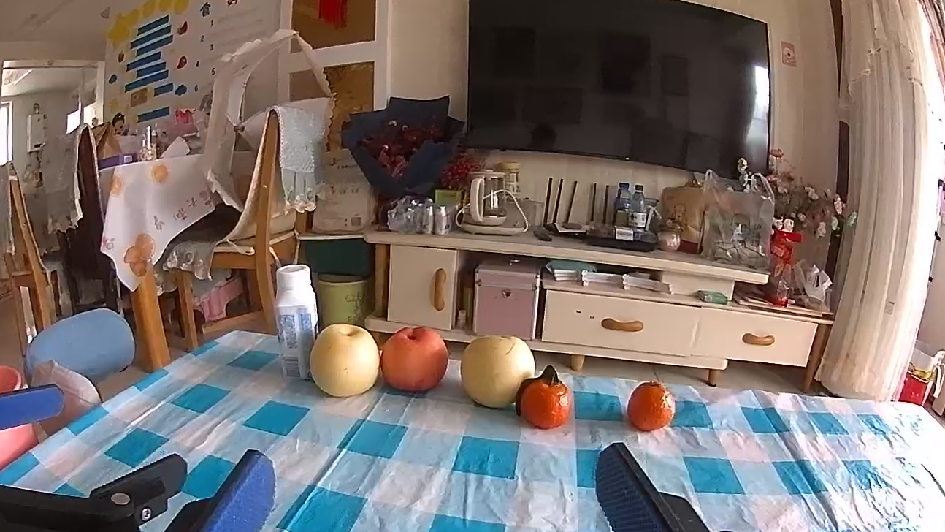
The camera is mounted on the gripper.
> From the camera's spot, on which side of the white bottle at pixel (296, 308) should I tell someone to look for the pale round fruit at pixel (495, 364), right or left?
right
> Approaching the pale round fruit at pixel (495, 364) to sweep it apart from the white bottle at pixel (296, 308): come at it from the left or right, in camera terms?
left
